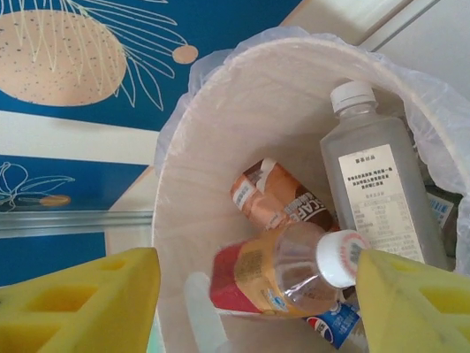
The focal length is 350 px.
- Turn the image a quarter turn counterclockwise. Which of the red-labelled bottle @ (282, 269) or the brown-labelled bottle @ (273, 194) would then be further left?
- The brown-labelled bottle
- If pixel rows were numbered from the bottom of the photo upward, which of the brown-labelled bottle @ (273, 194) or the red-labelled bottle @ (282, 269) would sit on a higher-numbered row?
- The brown-labelled bottle
